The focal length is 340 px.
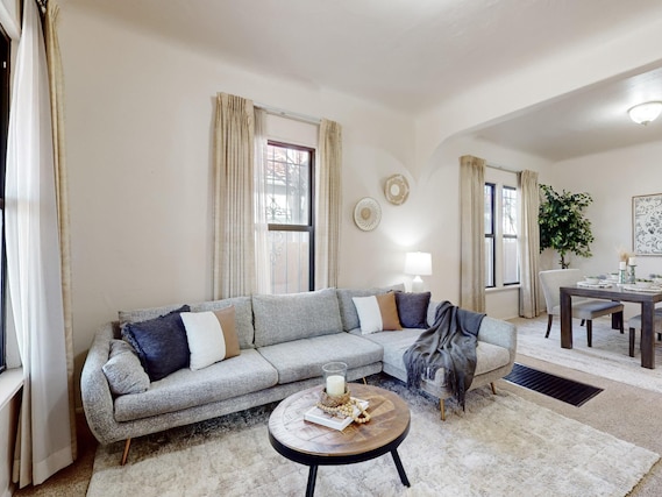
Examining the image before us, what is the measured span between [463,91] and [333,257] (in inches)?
90.2

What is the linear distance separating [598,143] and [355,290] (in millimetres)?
4816

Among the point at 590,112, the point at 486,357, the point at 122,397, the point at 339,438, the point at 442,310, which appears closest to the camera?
the point at 339,438

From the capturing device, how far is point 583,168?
5.94 metres

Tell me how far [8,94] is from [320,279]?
2662 millimetres

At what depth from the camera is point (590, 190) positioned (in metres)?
5.86

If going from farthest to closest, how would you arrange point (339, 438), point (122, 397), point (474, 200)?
point (474, 200), point (122, 397), point (339, 438)

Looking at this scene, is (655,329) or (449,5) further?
(655,329)

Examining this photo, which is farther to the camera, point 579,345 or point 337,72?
point 579,345

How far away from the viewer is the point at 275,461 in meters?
2.00

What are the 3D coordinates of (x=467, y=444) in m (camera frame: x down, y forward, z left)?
(1.25, 2.11, -0.87)

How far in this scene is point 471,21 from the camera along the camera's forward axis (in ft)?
7.99

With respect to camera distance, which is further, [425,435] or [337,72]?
[337,72]

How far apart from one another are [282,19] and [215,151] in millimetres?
1198

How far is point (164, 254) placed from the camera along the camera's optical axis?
2.92 meters

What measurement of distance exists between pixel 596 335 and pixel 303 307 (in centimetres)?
423

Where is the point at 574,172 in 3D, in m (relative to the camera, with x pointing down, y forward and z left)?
(-1.42, 6.08, -4.56)

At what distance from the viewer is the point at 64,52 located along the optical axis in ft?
8.47

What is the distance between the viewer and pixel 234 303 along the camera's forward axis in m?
2.92

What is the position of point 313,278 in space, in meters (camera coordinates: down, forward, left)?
(0.33, 3.68, 0.18)

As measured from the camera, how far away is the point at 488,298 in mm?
5213

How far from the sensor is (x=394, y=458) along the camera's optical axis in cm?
175

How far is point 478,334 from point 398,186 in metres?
2.11
